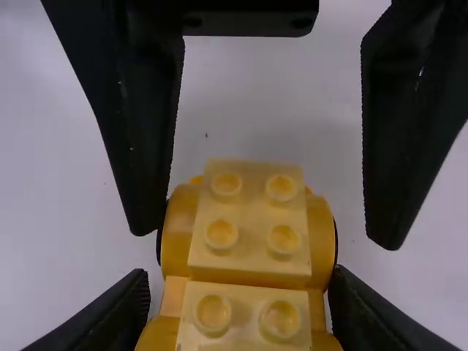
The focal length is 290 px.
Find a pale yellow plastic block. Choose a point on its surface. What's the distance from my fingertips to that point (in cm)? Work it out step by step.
Where the fingertips would meet: pixel (237, 284), depth ≈ 9.5 cm
Pale yellow plastic block: pixel (224, 316), depth ≈ 6.7 cm
Ahead = object depth − fingertip depth = 6.7 − 9.5 = -2.8 cm
Right of the fingertips ≈ -0.3 cm
Down from the fingertips ≈ -0.2 cm
Distance = √(ahead² + right² + down²) = √((-2.8)² + (-0.3)² + (-0.2)²) = 2.8 cm
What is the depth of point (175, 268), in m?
0.090
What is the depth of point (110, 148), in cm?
7.1
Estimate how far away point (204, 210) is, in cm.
8.1
